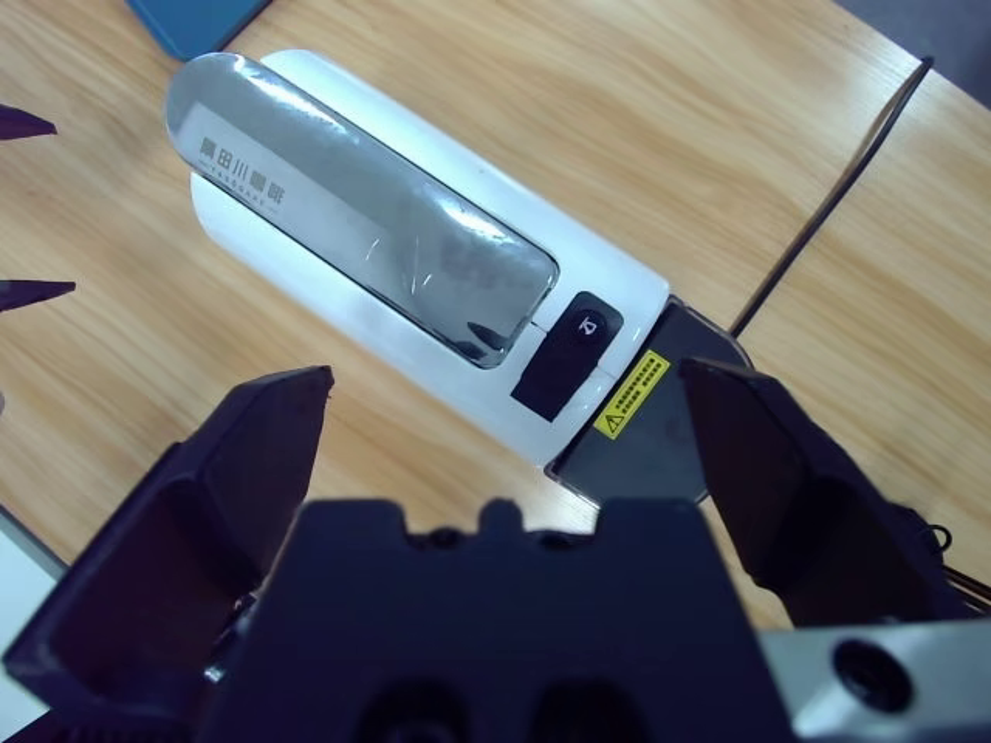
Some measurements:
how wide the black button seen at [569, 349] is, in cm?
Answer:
2.0
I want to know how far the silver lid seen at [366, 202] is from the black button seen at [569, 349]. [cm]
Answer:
9.4
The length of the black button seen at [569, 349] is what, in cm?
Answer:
4.7
